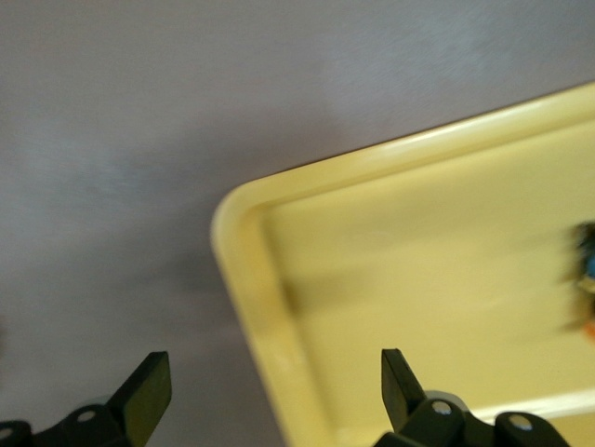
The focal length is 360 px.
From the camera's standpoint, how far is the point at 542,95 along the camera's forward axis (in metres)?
0.21

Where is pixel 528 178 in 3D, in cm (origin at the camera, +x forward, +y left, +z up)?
(22.6, -14.5, 3.0)

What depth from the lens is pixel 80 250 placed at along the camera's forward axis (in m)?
0.27

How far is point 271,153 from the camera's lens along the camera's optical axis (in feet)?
0.77

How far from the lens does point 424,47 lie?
208mm

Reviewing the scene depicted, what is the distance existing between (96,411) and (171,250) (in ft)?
0.53

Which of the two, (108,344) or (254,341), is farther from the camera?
(108,344)

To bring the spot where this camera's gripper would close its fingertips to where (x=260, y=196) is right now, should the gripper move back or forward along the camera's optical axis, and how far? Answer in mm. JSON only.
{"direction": "forward", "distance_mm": 51}

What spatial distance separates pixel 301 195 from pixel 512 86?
0.14 meters

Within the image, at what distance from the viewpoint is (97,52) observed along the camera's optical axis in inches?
8.82

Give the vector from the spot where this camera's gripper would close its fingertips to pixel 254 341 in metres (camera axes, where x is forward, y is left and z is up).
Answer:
(0.080, 0.020, -0.019)

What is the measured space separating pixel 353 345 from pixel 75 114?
253mm

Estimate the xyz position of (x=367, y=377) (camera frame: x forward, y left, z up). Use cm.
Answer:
(27.8, -5.3, -11.8)

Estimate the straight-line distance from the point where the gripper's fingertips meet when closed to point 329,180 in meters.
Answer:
0.10

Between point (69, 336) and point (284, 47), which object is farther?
point (69, 336)

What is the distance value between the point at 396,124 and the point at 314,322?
5.93 inches

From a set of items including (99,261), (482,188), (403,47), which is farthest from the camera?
(99,261)

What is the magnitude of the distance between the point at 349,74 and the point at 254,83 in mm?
58

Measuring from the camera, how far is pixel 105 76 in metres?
0.23

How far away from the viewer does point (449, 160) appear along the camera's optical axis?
0.23m

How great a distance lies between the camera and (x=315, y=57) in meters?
0.21

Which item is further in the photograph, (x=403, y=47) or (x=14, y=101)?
(x=14, y=101)

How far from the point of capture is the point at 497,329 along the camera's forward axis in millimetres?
258

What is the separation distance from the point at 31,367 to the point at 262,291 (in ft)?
0.72

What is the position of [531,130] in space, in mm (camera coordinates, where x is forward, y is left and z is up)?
(216, -140, 57)

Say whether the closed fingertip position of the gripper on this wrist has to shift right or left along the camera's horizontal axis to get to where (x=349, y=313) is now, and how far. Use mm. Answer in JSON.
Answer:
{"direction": "right", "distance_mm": 47}

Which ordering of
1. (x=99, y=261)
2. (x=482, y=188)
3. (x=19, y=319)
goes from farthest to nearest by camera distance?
(x=19, y=319) → (x=99, y=261) → (x=482, y=188)
